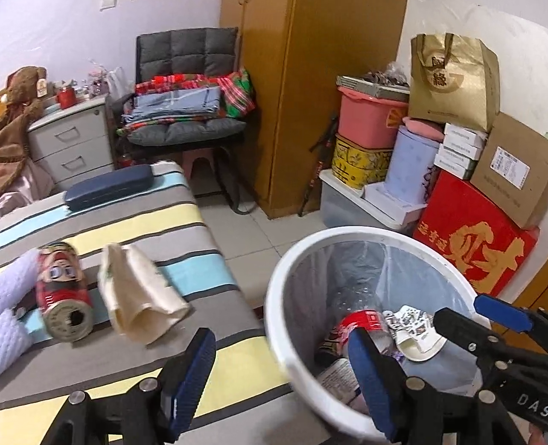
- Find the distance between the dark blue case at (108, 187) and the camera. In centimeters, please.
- It's about 31.5 centimeters away.
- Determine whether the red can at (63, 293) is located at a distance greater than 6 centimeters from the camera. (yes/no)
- yes
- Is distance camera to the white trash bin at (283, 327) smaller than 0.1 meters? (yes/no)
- no
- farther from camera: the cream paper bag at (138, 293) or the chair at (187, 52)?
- The chair is more distant.
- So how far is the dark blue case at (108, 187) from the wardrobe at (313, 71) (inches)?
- ~30.8 inches
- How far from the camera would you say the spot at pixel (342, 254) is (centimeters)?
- Around 30.3 centimeters.
